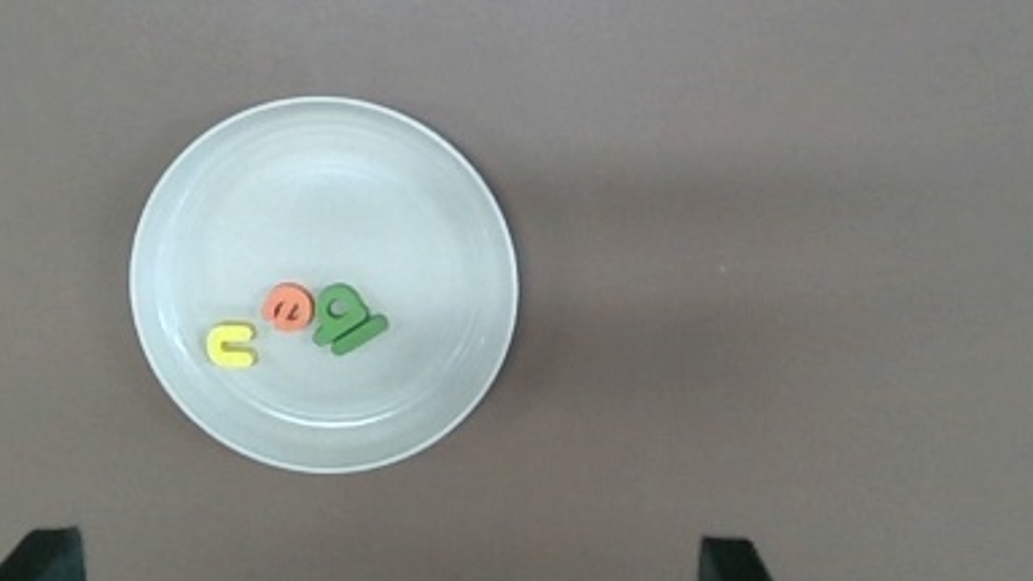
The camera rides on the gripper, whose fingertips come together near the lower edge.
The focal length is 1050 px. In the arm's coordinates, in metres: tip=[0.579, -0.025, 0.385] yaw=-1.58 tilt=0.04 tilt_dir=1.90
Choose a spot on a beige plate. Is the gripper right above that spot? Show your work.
Beige plate: at (316, 189)
Spot straight below the gripper: (467, 201)
Error right in the picture ~ -0.079 m
Error up in the picture ~ 0.005 m
Picture right, in the arm's axes = (cos(yaw), sin(yaw)) = (cos(-1.58), sin(-1.58)) = (-0.009, -1.000)
Picture up, in the arm's axes = (-sin(yaw), cos(yaw)) = (1.000, -0.009)
Move = error right * picture right + error up * picture up = -0.079 * (-0.009, -1.000) + 0.005 * (1.000, -0.009) = (0.006, 0.079) m
New position = tip + move = (0.579, -0.025) + (0.006, 0.079) = (0.585, 0.054) m
Length of the move = sqrt(0.006**2 + 0.079**2) = 0.079 m
Lined up (within 0.02 m)? 0.079 >= 0.02, so no
